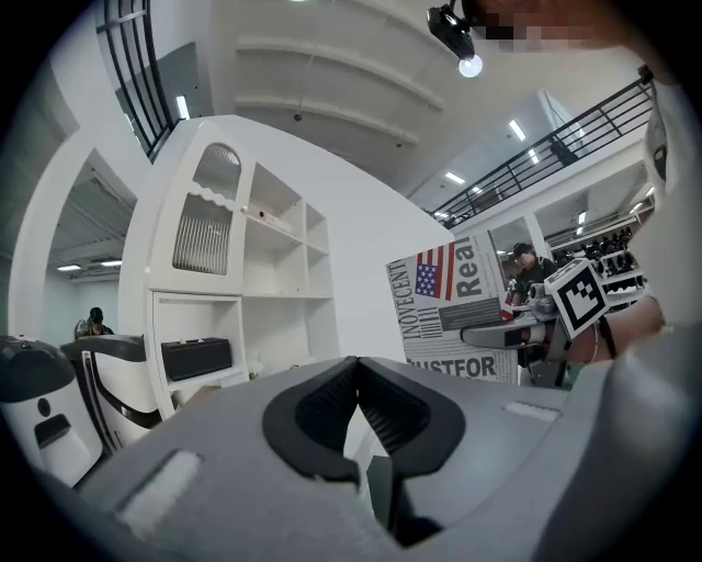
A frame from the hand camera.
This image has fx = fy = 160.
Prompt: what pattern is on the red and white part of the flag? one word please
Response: stripes

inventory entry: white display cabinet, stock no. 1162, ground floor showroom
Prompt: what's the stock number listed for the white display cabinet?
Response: the stock number listed for the white display cabinet is 1162.

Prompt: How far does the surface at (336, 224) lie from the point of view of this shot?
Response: 1400 mm

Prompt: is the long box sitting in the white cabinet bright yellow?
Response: no, it's black

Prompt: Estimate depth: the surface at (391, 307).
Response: 1464 mm

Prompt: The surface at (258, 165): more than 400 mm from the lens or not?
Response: yes

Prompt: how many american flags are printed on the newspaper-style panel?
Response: just one

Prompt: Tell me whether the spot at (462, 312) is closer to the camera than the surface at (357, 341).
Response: yes

